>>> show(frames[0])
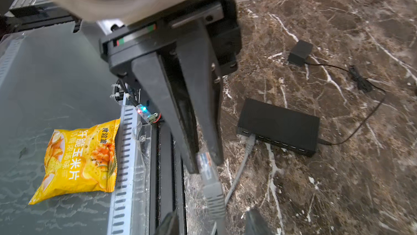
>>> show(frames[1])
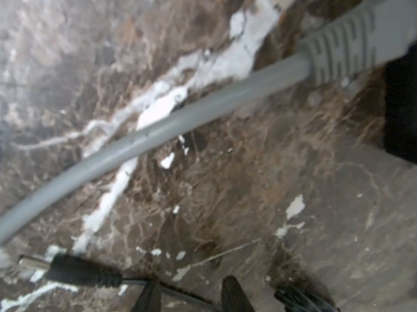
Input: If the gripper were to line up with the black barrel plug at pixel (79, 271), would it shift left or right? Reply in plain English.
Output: Left.
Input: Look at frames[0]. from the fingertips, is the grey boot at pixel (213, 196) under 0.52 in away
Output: no
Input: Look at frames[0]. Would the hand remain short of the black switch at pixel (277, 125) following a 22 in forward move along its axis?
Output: no
